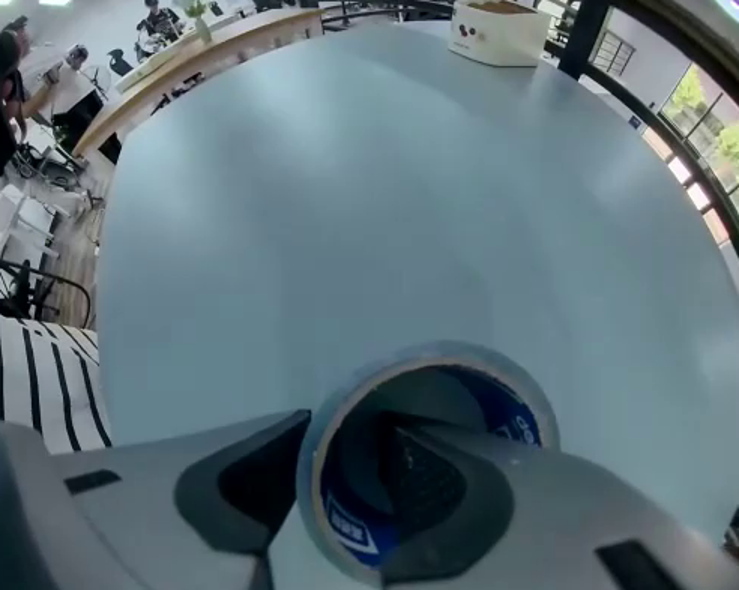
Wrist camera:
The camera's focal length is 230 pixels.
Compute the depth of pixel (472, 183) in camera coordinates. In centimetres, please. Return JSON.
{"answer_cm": 16}
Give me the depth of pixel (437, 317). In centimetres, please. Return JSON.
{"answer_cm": 13}
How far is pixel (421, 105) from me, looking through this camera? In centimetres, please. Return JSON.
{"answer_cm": 20}
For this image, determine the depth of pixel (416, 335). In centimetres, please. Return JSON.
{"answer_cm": 13}
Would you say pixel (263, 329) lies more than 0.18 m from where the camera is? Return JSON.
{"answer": false}
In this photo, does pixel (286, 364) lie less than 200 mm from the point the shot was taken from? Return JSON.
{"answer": true}
